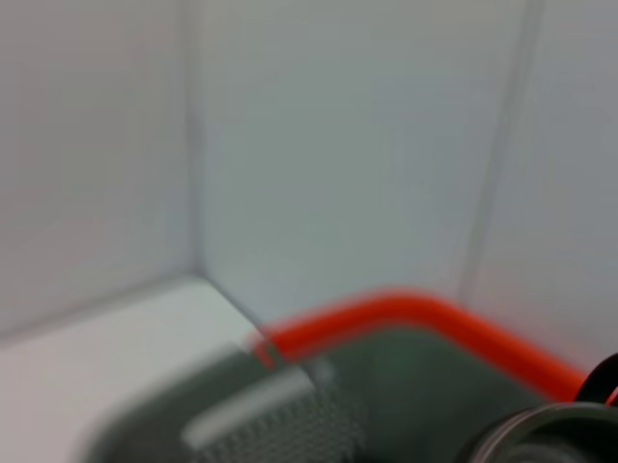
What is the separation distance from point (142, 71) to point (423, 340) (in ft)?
1.336

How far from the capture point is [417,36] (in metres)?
0.393

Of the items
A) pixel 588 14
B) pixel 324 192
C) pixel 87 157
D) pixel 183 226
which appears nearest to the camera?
pixel 588 14

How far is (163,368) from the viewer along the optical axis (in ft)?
1.972

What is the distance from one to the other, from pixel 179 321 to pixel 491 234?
0.398m

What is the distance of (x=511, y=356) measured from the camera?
0.365m

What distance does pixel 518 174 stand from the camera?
36.4 cm

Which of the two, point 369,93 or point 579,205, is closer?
point 579,205

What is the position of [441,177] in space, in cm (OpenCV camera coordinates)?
(8.9, -3.9, 41.2)

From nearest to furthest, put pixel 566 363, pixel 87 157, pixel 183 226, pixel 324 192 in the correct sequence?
pixel 566 363 < pixel 324 192 < pixel 87 157 < pixel 183 226

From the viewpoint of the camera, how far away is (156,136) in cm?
66.0

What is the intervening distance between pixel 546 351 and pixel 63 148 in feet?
1.621

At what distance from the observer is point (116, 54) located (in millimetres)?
592

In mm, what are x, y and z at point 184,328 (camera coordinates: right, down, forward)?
(-146, 106, 656)

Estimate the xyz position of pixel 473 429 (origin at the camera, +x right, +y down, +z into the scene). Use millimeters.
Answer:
(110, 136, 409)

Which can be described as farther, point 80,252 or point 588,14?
point 80,252

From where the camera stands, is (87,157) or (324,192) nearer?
(324,192)

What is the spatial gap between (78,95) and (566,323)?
0.491 meters

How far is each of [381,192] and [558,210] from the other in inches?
5.79

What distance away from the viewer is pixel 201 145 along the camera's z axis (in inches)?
26.81

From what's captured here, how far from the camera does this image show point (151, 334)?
2.122 feet

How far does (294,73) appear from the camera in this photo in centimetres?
51.1

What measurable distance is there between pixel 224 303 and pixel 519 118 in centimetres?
44.2
